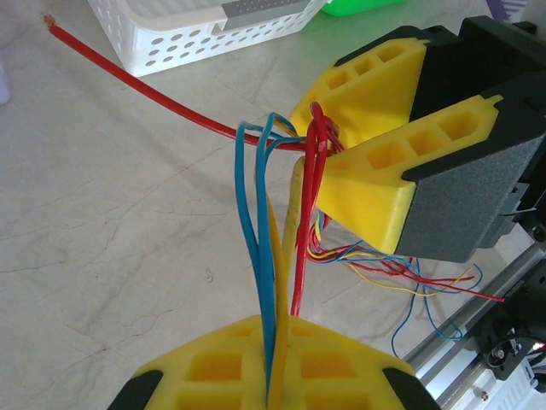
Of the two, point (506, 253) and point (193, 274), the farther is point (506, 253).
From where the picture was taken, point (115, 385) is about 231 millimeters away.
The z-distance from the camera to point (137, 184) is 261 millimeters.
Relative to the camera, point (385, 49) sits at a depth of 144 millimeters.
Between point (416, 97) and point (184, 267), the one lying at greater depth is point (184, 267).
